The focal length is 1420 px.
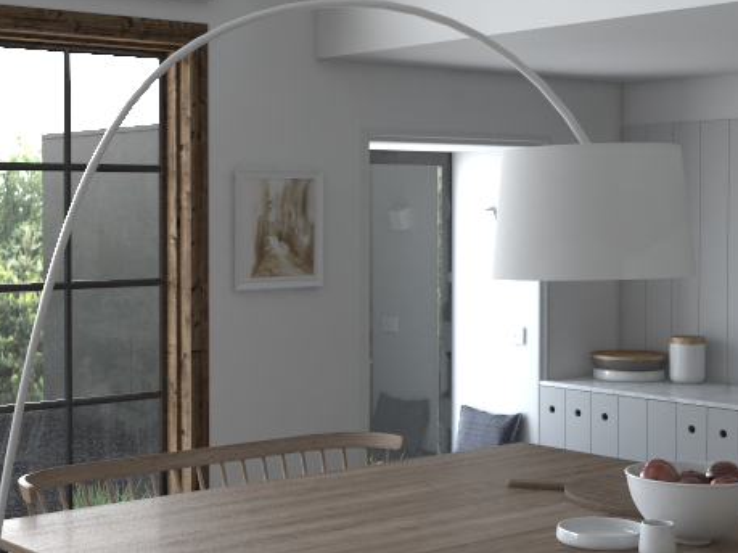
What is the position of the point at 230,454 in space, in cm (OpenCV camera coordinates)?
(-43, 56, 444)

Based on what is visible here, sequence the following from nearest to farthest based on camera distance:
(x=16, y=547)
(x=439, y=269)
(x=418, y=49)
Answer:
(x=16, y=547) < (x=418, y=49) < (x=439, y=269)

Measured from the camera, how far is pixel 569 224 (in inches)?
119

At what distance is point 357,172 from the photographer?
231 inches

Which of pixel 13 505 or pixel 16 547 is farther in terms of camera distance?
pixel 13 505

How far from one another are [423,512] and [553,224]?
1.06m

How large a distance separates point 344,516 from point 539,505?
1.78ft

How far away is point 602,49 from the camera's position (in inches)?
214

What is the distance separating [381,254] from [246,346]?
140 cm

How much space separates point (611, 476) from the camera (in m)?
4.17

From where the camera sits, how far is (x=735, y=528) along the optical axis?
3.60 m

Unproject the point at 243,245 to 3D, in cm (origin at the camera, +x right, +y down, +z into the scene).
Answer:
(-49, -12, 547)

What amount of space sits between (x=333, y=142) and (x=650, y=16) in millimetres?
1633

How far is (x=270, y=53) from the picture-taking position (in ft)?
18.2

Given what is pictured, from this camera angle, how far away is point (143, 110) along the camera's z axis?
5.34m

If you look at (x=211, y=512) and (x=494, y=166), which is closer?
(x=211, y=512)

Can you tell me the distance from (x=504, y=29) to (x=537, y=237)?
78.8 inches

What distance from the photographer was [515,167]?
3127mm

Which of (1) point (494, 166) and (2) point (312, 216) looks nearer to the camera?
(2) point (312, 216)

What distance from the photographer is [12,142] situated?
16.3ft

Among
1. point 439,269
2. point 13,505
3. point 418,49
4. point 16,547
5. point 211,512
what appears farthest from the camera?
point 439,269

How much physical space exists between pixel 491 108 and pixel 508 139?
169 millimetres

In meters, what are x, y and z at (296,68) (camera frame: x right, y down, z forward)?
(-0.29, -0.83, 5.63)
